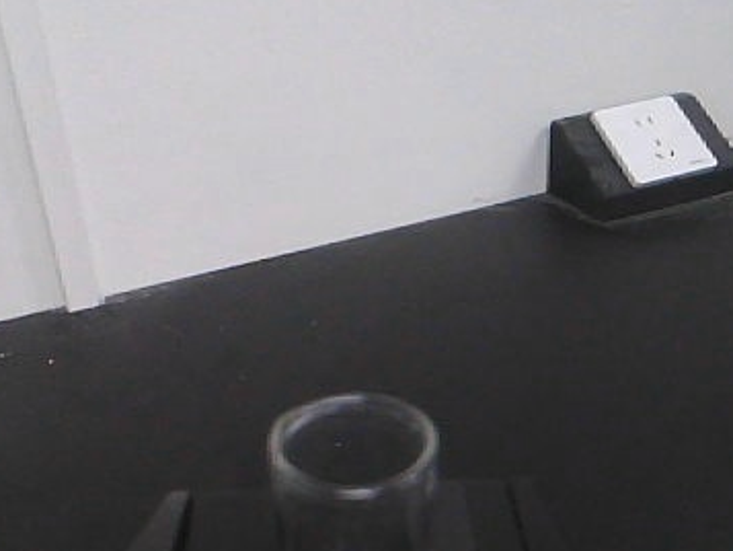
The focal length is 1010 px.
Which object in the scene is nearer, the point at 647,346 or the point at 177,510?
the point at 177,510

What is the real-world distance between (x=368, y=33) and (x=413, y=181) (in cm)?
13.6

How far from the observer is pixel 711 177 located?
2.926ft

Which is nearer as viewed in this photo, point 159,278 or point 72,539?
point 72,539

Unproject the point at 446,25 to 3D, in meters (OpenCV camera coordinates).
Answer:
(0.065, -0.203, 0.835)

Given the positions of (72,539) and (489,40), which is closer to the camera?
(72,539)

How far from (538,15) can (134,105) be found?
348mm

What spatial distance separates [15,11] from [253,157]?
0.206 meters

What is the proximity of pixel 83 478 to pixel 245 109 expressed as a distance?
0.328 m

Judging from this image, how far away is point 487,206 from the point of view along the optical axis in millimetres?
916

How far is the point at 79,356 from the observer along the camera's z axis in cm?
71.7

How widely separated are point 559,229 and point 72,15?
42.2cm

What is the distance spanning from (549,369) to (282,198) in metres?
0.282

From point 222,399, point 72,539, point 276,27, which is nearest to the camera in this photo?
point 72,539

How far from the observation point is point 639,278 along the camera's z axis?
772mm

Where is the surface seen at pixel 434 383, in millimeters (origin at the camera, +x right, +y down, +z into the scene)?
(44, 70, 659)

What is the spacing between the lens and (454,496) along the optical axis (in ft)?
0.353

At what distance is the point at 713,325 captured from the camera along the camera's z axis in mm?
704

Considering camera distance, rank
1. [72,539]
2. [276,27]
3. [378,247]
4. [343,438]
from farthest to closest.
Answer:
[378,247], [276,27], [72,539], [343,438]

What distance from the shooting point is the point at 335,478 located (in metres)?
0.095

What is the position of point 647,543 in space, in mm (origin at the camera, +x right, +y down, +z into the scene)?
(142, 135, 513)

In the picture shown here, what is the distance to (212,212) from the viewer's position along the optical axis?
0.813 meters

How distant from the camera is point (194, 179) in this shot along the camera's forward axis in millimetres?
797
